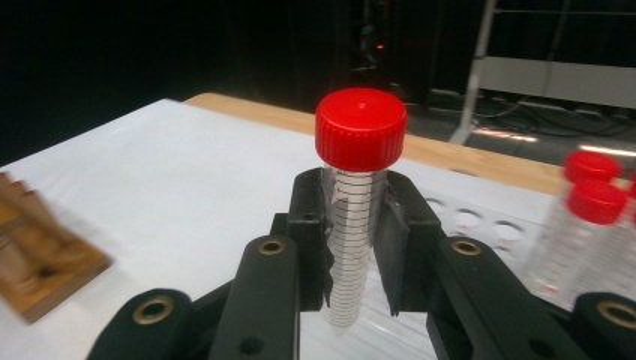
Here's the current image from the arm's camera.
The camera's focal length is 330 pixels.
Looking through the camera, the red-capped tube located at (x=359, y=186) is about 7.2 centimetres away.
Seen from the camera, the spot at pixel (x=128, y=201) lies at a depth of 37.0 centimetres.
Along the camera's viewing axis, the spot at pixel (x=491, y=39) is 166.5 centimetres out.
Checking the spot at pixel (x=407, y=263) against the spot at pixel (x=219, y=75), the one with less depth is the spot at pixel (x=407, y=263).
The estimated distance from the red-capped tube located at (x=359, y=186) to the spot at pixel (x=257, y=36) is 162.4 centimetres.
The camera's distance to the spot at pixel (x=143, y=246) is greater than its distance to the spot at pixel (x=468, y=255) by 24.4 centimetres.
From where the picture was taken, the spot at pixel (x=257, y=36) is about 152.3 centimetres away.
